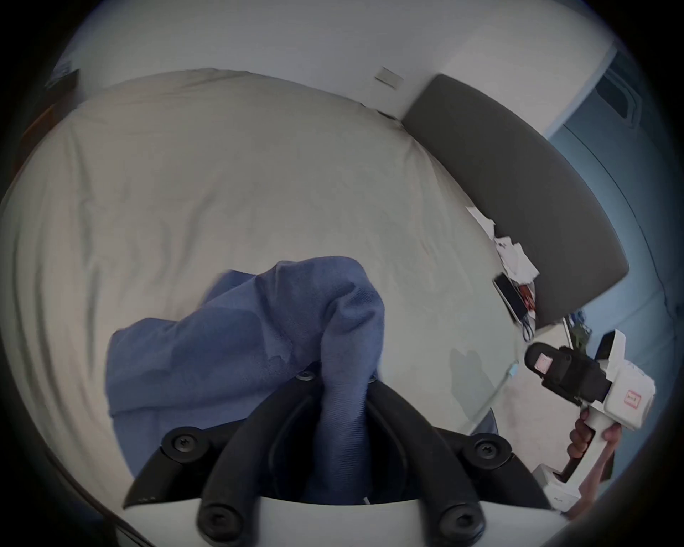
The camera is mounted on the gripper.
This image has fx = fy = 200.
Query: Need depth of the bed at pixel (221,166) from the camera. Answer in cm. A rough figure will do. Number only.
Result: 24
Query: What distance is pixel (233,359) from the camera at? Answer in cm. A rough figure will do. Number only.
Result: 13
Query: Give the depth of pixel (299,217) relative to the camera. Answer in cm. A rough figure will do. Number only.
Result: 26
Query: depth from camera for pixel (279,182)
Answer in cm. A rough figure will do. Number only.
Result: 27
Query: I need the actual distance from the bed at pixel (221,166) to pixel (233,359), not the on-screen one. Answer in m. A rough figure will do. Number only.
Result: 0.27
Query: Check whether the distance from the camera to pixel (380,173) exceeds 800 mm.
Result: No.
